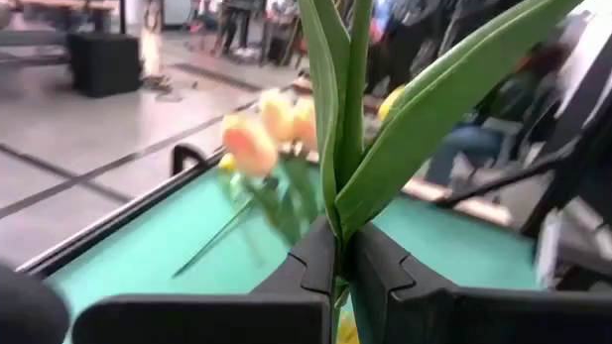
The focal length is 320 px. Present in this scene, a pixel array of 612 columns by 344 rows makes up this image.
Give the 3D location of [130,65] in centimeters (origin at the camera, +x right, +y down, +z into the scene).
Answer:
(-184.6, -111.7, 340.0)

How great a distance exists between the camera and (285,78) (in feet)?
17.479

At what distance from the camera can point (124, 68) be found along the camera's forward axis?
3.355 metres

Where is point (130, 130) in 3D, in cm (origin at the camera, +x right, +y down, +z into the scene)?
(-151.7, -36.0, 279.4)

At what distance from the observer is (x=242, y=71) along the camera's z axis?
5202 mm

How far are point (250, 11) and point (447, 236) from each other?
5624 millimetres

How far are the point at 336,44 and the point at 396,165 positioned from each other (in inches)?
1.48

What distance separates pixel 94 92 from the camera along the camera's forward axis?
3.162 metres

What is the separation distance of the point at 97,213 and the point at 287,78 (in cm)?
404.0

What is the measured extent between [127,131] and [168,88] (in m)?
1.292

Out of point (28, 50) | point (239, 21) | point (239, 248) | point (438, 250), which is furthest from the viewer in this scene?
point (239, 21)

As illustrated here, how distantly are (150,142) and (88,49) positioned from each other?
1184mm

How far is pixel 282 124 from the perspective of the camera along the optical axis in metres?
0.259

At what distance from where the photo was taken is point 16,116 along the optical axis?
260.4 centimetres

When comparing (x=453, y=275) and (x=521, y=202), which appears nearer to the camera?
(x=453, y=275)

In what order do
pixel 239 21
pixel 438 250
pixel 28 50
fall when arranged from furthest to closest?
pixel 239 21 → pixel 28 50 → pixel 438 250

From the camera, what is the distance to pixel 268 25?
5499mm

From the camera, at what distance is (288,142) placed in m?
0.262

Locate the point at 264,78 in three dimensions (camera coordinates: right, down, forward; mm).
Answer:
(-656, -1474, 5108)

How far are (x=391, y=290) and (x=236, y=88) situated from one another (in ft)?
15.169

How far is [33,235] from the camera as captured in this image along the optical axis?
1597 millimetres

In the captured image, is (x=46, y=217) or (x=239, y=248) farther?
(x=46, y=217)

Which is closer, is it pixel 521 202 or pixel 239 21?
pixel 521 202
